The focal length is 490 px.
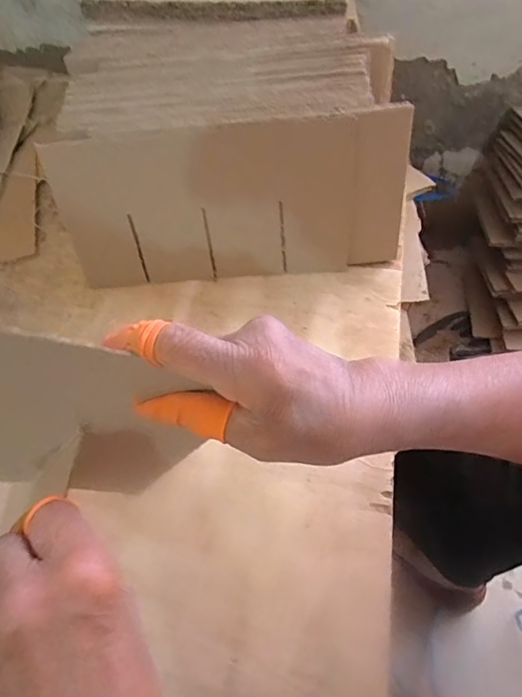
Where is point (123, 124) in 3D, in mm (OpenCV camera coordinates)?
(-133, -218, 475)

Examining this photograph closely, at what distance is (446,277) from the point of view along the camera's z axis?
3.332 ft

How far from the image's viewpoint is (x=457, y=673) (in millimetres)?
668

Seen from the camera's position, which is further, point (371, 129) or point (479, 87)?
point (479, 87)

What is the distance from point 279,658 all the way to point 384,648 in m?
0.083

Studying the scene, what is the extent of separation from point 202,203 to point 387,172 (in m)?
0.196

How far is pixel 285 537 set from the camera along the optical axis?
0.422 m

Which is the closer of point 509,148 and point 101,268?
point 101,268

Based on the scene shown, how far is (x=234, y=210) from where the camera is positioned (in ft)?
1.744

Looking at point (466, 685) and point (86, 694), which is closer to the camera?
point (86, 694)

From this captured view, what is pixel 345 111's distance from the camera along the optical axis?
1.493 feet

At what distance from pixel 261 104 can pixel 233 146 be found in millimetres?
48

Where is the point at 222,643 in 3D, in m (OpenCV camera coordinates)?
(-0.031, 0.240, 0.398)

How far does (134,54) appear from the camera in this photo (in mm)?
540

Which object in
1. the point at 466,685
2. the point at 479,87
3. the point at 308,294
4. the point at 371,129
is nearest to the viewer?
the point at 371,129

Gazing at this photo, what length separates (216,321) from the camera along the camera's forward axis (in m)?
0.557

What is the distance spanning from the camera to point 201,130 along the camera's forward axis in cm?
46.1

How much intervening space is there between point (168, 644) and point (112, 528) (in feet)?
0.384

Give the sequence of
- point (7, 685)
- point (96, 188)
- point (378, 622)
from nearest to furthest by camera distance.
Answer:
point (7, 685) < point (378, 622) < point (96, 188)

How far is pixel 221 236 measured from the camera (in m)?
0.555

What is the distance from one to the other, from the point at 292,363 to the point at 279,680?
29.9cm

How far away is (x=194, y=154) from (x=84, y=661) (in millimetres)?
431

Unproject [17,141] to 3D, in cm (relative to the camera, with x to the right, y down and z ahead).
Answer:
(-35.8, -30.3, 71.8)
